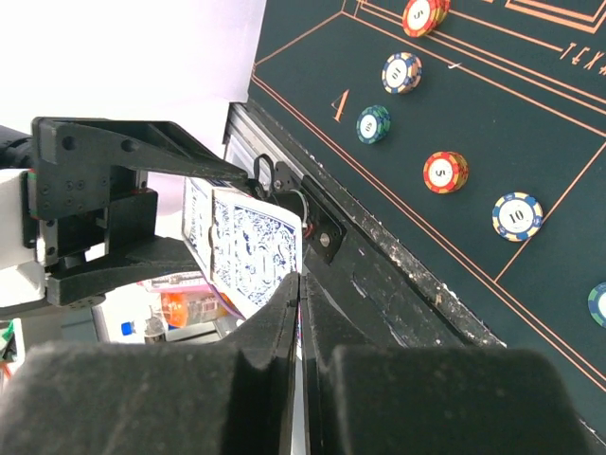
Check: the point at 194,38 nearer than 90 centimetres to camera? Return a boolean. True
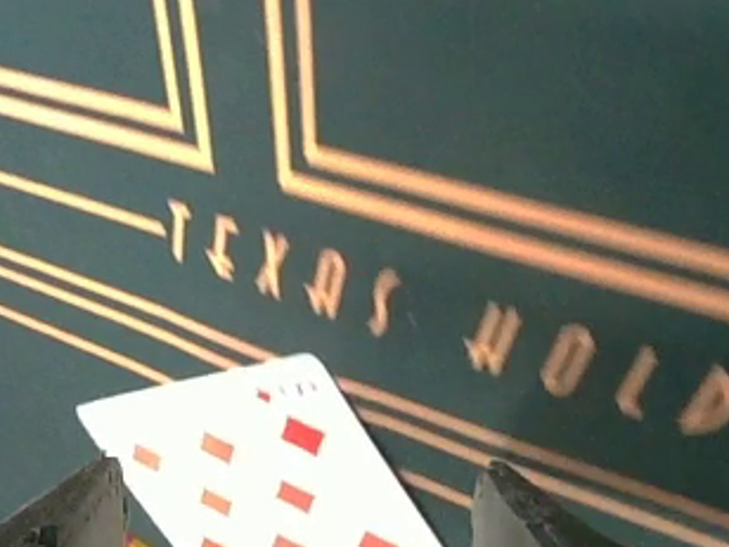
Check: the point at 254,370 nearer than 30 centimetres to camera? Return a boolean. True
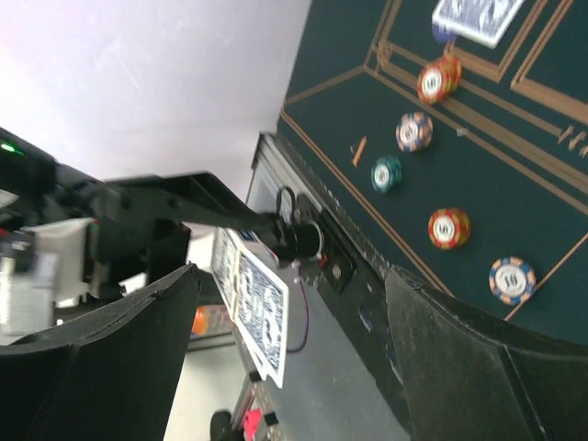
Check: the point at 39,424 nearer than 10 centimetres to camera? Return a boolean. True
